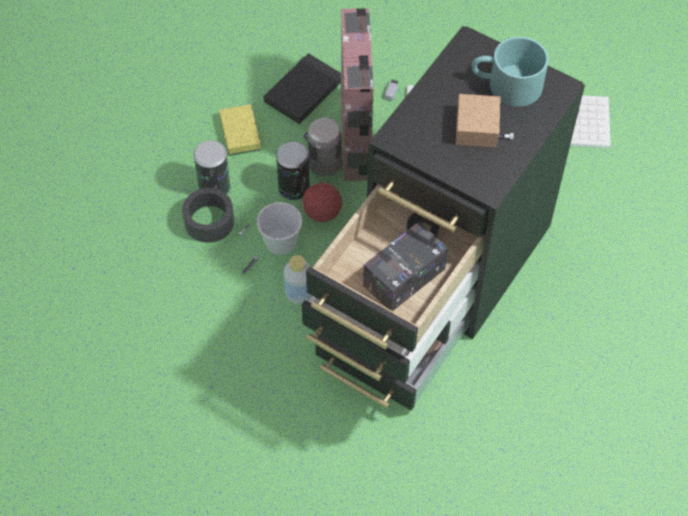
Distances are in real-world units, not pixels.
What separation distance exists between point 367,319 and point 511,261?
1.322ft

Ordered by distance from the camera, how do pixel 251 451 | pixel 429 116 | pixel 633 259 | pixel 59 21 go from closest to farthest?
pixel 429 116 < pixel 251 451 < pixel 633 259 < pixel 59 21

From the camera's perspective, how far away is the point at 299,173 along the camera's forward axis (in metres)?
2.670

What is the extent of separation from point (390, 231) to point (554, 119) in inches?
13.71

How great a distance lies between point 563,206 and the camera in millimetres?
2745

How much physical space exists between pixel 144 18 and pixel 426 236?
3.471 feet

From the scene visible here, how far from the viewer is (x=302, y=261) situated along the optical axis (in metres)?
2.541

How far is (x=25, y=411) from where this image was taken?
2.498m

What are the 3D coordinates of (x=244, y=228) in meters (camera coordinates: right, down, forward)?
(-0.201, -0.060, 2.707)

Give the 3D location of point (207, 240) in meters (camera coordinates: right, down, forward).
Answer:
(-0.274, -0.035, 2.687)

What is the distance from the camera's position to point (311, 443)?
246.6 centimetres

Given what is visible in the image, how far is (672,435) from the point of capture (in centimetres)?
247.6

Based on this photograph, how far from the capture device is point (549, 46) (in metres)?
2.971

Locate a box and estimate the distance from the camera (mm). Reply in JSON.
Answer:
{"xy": [404, 267], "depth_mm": 2257}

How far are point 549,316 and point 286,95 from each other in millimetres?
746

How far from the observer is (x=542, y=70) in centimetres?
225.5

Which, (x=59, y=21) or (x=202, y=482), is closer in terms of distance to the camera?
(x=202, y=482)

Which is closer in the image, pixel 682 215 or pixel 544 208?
pixel 544 208
